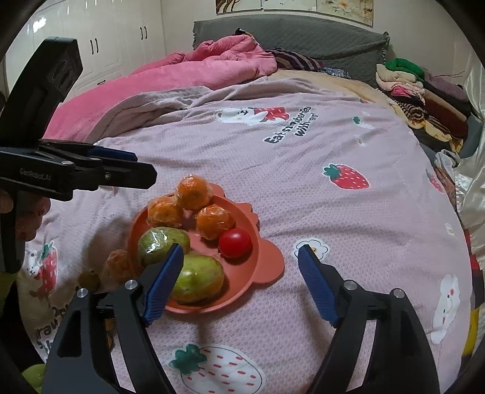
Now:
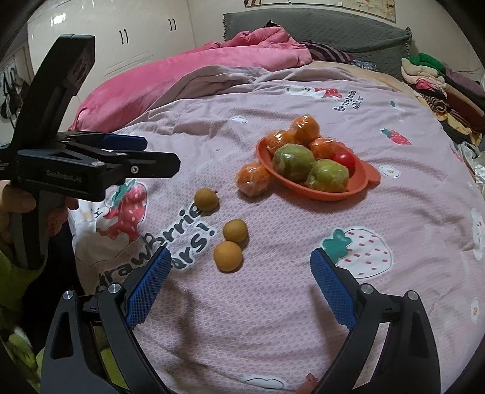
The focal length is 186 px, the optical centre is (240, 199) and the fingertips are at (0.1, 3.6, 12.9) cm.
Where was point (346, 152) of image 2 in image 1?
[243, 227]
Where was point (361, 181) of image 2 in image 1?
[246, 279]
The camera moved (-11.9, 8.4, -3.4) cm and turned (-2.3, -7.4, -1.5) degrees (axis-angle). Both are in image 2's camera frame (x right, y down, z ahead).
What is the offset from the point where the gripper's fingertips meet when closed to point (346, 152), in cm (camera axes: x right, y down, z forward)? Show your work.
Same point in image 1: (243, 227)
Lens distortion: too large to triangulate
Estimated depth ≈ 22.0 cm
Right of the camera ≈ 14.7 cm
Down from the camera ≈ -6.5 cm
From the fingertips = (right, down, depth) − fingertips = (14.7, -6.5, 22.0) − (0.1, 3.6, 12.9) = (14.6, -10.1, 9.1) cm
Between the fingers? no
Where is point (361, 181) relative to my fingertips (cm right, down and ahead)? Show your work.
Same point in image 1: (246, 279)
Lens distortion: too large to triangulate
Estimated depth ≈ 18.3 cm
Right of the camera ≈ 14.1 cm
Down from the camera ≈ -2.1 cm
From the fingertips = (right, down, depth) − fingertips = (14.1, -2.1, 18.3) − (0.1, 3.6, 12.9) = (14.0, -5.7, 5.4) cm
Between the fingers? no
